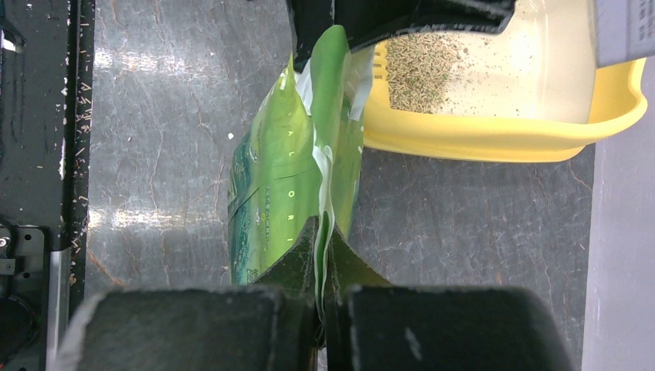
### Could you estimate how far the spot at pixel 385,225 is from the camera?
44.5 centimetres

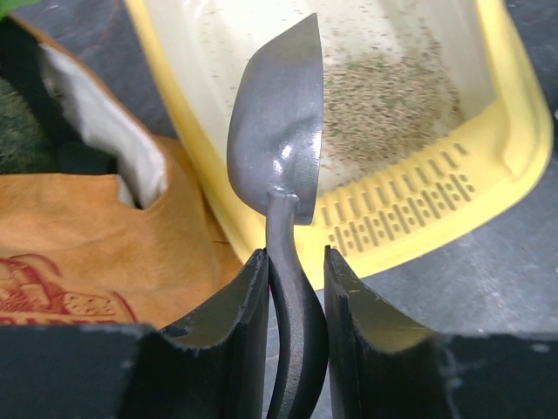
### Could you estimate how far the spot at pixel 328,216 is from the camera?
31.3 centimetres

